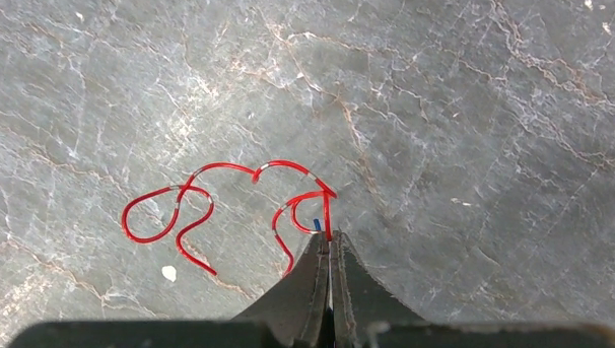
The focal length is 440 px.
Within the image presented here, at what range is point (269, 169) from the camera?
0.179 metres

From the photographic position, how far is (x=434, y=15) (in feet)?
0.523

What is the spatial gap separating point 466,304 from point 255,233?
91 millimetres

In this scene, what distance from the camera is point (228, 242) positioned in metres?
0.187

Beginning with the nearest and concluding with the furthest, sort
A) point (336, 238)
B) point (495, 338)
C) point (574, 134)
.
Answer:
1. point (495, 338)
2. point (336, 238)
3. point (574, 134)

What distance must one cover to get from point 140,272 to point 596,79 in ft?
0.651

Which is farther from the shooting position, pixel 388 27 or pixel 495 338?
pixel 388 27

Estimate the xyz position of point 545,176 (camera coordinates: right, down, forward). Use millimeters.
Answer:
(89, 1, 158)

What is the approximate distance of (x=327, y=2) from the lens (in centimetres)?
16.6

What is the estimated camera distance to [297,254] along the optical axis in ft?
0.595

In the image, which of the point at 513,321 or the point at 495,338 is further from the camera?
the point at 513,321

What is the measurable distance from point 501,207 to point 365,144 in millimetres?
57

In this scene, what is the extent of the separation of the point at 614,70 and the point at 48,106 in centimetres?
22.5

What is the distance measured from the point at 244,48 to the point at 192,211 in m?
0.071

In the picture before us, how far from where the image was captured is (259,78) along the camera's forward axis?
175mm

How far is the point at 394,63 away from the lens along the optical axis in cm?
16.4

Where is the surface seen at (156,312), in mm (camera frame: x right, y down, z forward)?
(-67, 62, 198)

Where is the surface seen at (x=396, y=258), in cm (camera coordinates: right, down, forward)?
(3.6, 3.4, 17.3)

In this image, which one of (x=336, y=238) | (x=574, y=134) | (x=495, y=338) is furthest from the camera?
(x=574, y=134)

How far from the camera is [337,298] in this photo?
89 millimetres

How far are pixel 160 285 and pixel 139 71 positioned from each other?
0.302ft

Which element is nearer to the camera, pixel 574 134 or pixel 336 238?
pixel 336 238

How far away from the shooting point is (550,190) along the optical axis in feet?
0.520
